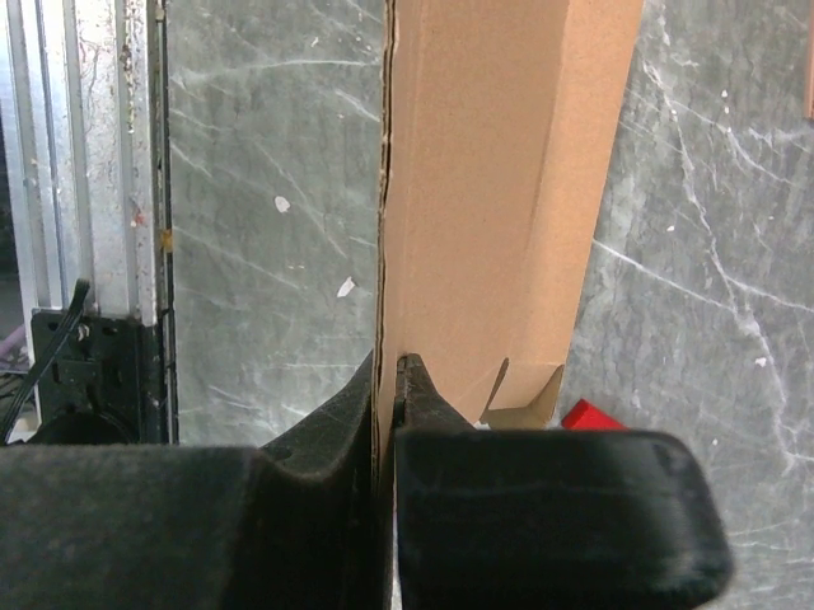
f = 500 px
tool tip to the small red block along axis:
0.10 m
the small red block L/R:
right
